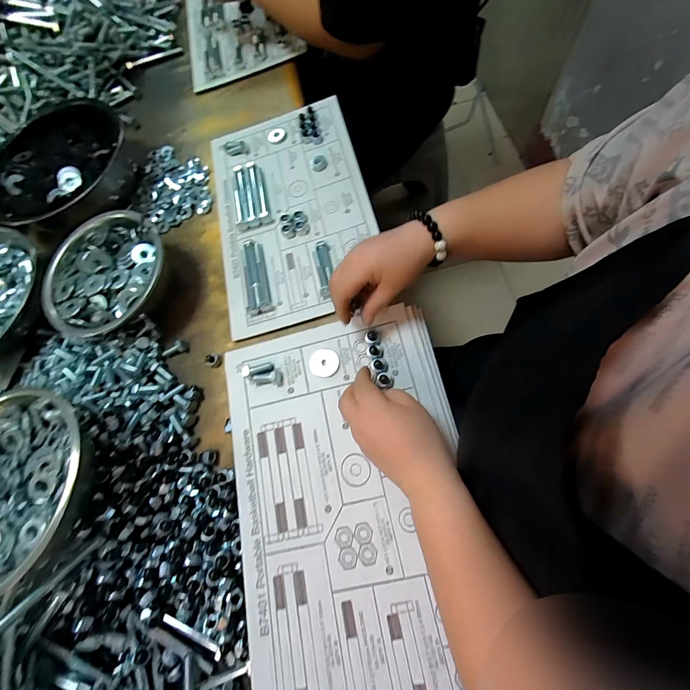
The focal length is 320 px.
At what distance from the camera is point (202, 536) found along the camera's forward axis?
33.3 cm

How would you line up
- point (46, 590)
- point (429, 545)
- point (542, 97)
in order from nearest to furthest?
1. point (429, 545)
2. point (46, 590)
3. point (542, 97)

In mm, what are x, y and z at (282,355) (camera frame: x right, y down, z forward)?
(-73, 12, 375)

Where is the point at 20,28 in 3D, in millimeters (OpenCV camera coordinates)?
(-585, -570, 572)

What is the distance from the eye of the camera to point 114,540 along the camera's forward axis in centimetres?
31.7

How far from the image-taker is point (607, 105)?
89.0 cm

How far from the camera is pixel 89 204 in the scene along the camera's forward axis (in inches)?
19.99

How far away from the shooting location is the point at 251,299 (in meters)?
0.424

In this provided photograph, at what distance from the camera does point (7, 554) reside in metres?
0.279

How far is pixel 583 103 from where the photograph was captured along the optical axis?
0.966 meters

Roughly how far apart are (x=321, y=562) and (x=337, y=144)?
1.826 feet

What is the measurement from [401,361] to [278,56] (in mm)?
640

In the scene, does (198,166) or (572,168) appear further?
(198,166)

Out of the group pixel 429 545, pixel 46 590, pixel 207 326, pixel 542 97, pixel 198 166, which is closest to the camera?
pixel 429 545

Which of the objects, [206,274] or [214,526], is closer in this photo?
[214,526]

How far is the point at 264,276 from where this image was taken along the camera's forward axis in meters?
0.438

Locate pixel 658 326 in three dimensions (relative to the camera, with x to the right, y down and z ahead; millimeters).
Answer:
(159, -9, 161)

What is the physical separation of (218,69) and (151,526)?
2.515ft

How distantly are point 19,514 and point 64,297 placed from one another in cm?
25.8

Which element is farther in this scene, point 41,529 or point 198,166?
point 198,166

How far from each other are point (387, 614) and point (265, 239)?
18.07 inches

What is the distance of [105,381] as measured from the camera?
1.301ft

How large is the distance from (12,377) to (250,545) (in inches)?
17.24
